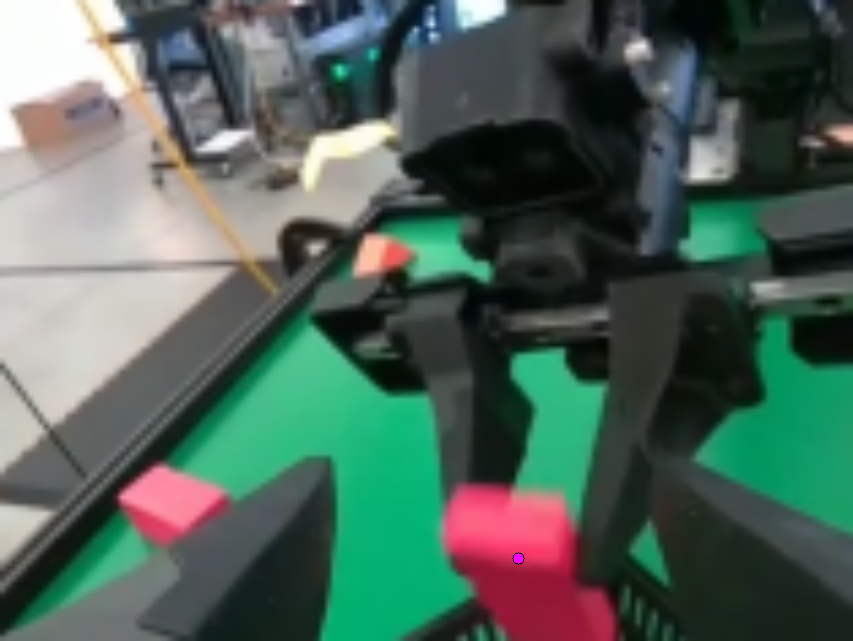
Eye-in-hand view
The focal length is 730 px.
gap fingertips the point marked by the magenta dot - 7.7 cm
